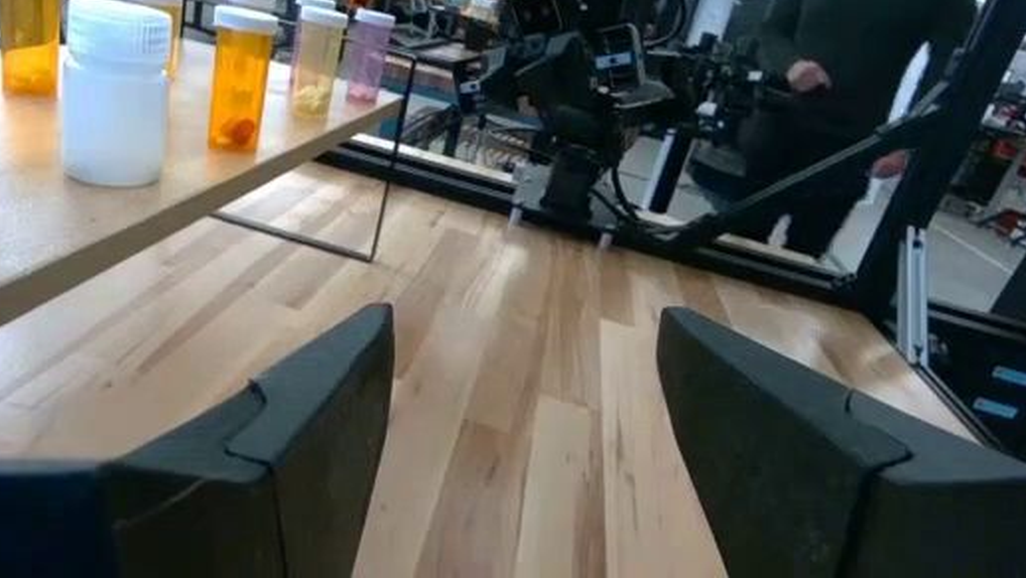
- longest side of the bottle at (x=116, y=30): 6.3 centimeters
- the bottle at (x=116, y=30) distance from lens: 20.8 centimeters
